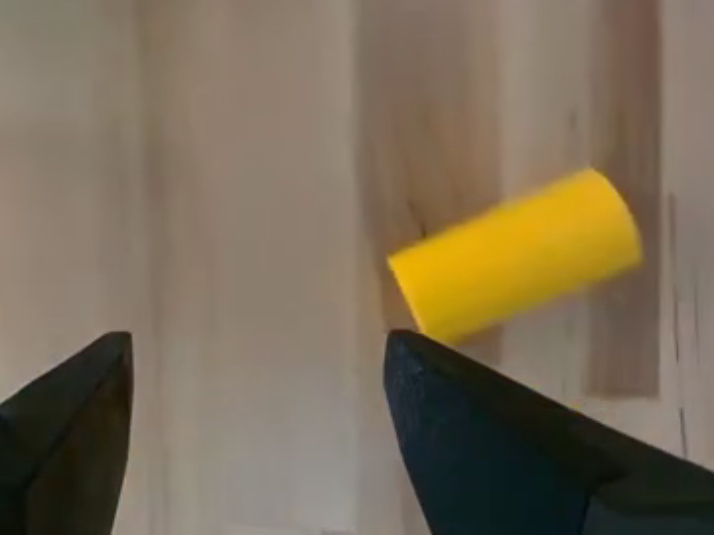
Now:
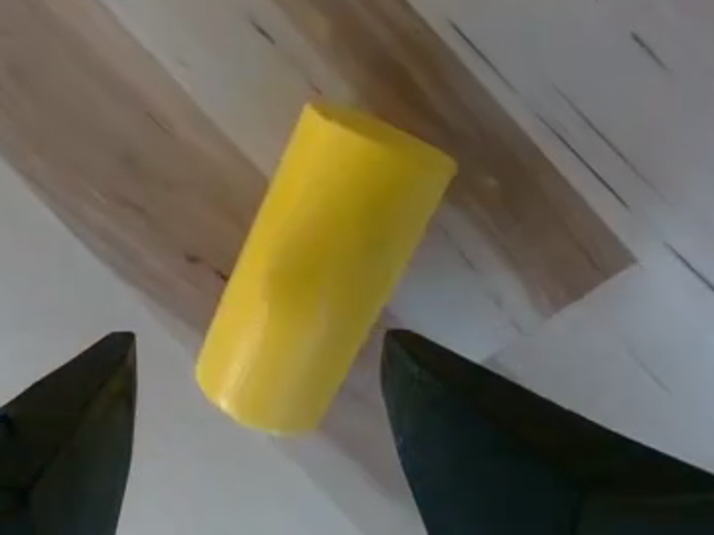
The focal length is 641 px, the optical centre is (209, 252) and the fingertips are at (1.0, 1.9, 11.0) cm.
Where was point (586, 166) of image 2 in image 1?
[675, 324]
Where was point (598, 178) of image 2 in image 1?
[676, 335]
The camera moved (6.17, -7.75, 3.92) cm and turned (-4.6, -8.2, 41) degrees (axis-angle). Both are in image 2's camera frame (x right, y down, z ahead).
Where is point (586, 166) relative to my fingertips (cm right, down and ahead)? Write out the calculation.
Match in image 1: (675, 324)
Lens distortion: small
Corrected for the turn = (675, 324) rotated by (4.6, 8.2, -41) degrees = (736, -121)
Disparity in y = -121 - 166 = -287 px
Pixels from centre = -121 - 252 = -373 px
Depth = (focal length · move down - pixels from centre · move ahead) / disparity = (641 · (-7.75) - (-373) · 3.92) / (-287) = (-4967.75 - (-1462.16)) / (-287) = -3505.59 / (-287) = 12.2 cm
Right of the camera = (x - centre x) · depth / focal length = (586 - 209) · 12.2 / 641 = 7.2 cm
Down from the camera = (y - centre y) · depth / focal length = (166 - 252) · 12.2 / 641 = -1.6 cm
From the fingertips = (right, down, depth) - fingertips = (7.2, -1.6, 12.2) - (1.0, 1.9, 11.0) = (6.2, -3.5, 1.2) cm
Is that point where the fingertips would close? no
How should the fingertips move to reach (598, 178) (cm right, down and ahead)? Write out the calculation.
Match in image 1: (676, 335)
Lens distortion: small
Corrected for the turn = (676, 335) rotated by (4.6, 8.2, -41) degrees = (745, -112)
Disparity in y = -112 - 178 = -290 px
Pixels from centre = -112 - 252 = -364 px
Depth = (focal length · move down - pixels from centre · move ahead) / disparity = (641 · (-7.75) - (-364) · 3.92) / (-290) = (-4967.75 - (-1426.88)) / (-290) = -3540.87 / (-290) = 12.2 cm
Right of the camera = (x - centre x) · depth / focal length = (598 - 209) · 12.2 / 641 = 7.4 cm
Down from the camera = (y - centre y) · depth / focal length = (178 - 252) · 12.2 / 641 = -1.4 cm
From the fingertips = (right, down, depth) - fingertips = (7.4, -1.4, 12.2) - (1.0, 1.9, 11.0) = (6.4, -3.3, 1.2) cm
Is that point where the fingertips would close? no
